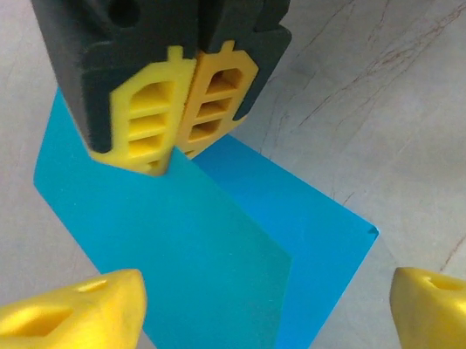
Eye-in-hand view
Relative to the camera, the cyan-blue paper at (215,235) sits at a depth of 4 inches.
